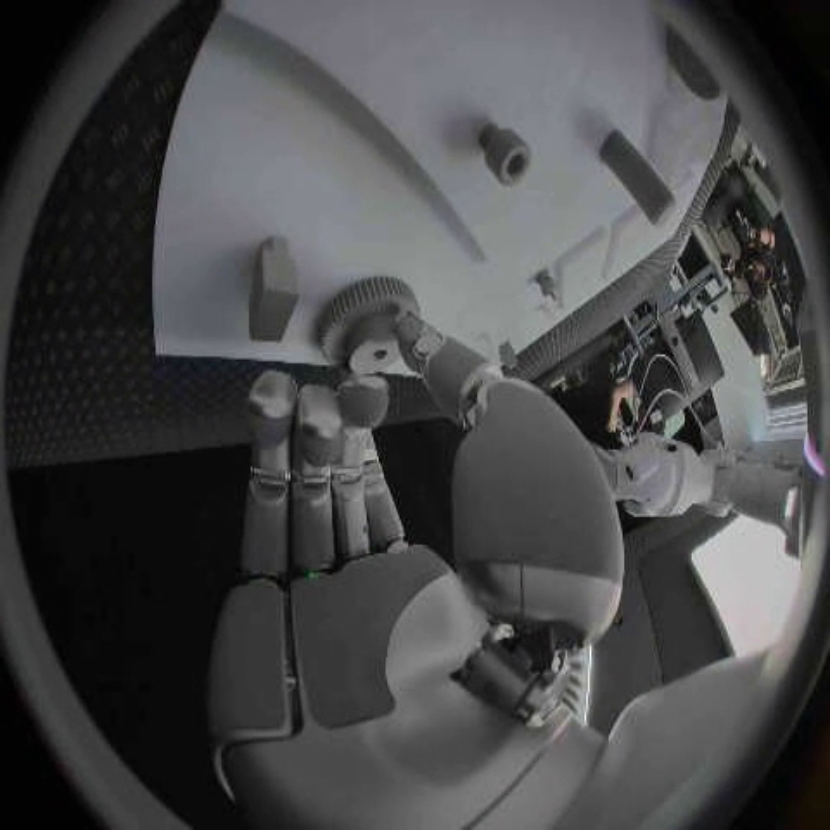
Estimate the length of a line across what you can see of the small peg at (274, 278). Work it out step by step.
Real size ≈ 3.1 cm
Endpoints: (274, 237), (274, 341)
Size in the image = 341 - 237 = 104 px
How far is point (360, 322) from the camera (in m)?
0.116
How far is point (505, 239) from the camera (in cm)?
11.1
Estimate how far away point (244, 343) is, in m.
0.103
